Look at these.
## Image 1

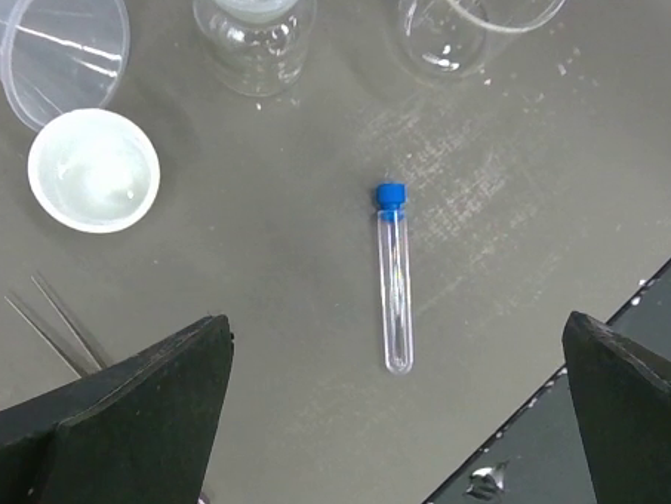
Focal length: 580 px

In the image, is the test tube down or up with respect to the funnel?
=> down
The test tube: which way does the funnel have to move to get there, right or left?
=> right
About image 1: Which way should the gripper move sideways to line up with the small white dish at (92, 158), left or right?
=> left
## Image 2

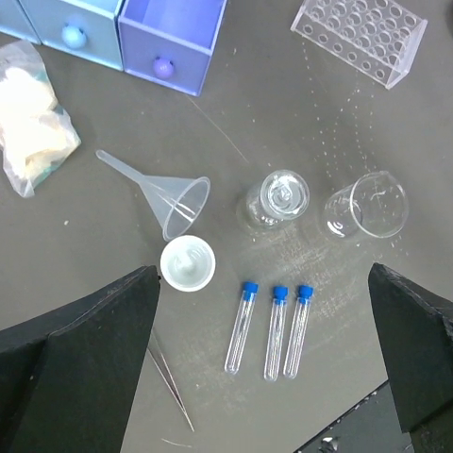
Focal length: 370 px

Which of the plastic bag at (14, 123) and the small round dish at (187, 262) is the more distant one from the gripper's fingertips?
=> plastic bag
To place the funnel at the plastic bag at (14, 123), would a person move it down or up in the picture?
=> up
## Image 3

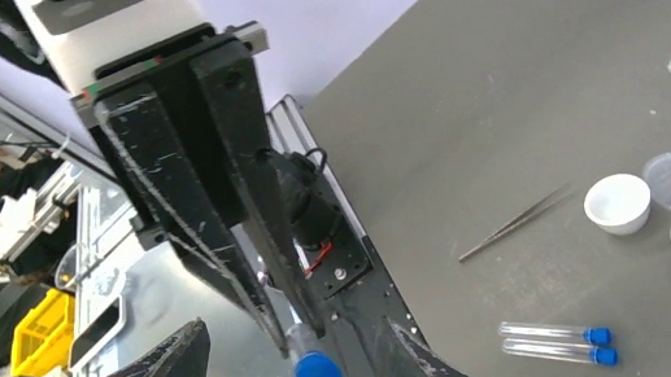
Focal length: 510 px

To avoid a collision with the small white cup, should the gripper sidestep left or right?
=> left
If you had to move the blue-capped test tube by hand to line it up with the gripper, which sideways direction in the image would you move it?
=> left
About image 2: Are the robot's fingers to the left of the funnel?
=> no
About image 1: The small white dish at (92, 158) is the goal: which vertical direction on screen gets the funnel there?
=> down
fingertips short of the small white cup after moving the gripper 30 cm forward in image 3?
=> no
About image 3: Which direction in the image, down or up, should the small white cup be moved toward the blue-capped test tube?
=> down
